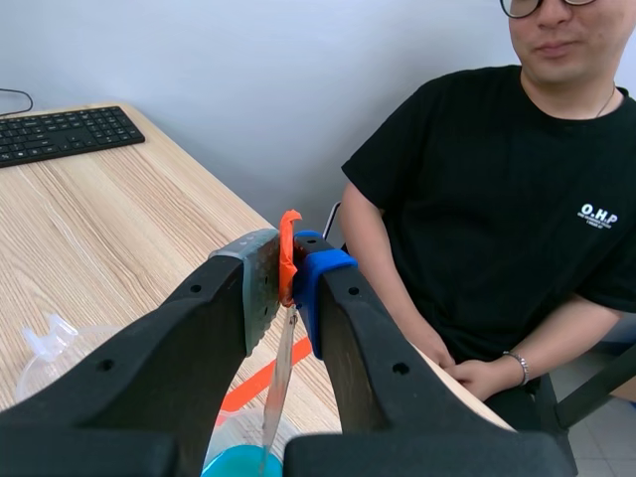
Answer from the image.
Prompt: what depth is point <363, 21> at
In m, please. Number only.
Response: 0.723

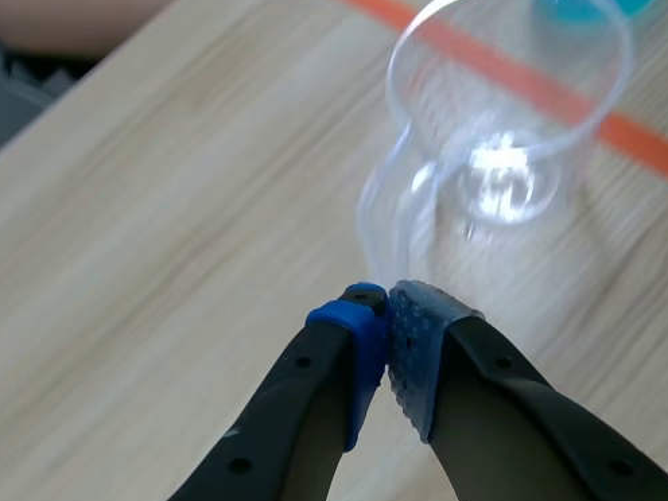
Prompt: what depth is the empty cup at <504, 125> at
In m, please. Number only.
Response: 0.303

